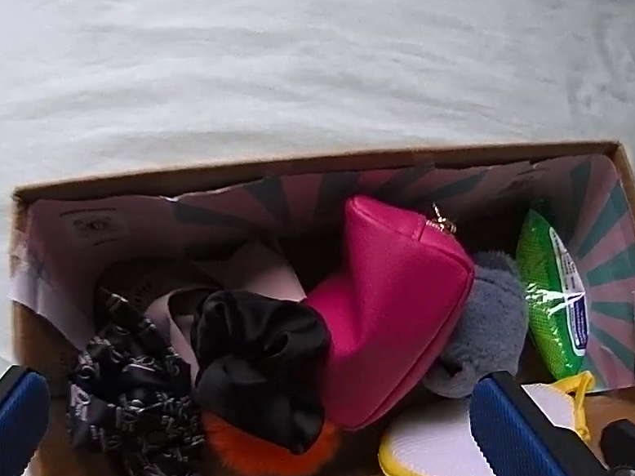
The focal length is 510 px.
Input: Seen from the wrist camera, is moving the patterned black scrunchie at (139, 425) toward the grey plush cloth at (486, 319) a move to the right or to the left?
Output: right
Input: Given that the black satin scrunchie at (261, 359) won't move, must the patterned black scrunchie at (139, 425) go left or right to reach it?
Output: right
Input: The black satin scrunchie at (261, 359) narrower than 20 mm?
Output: no
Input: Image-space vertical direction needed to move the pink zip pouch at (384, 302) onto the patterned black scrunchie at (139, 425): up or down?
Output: down
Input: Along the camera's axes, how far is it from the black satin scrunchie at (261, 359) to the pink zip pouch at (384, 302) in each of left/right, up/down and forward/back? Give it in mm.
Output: 49 to the right / 22 up / 2 forward
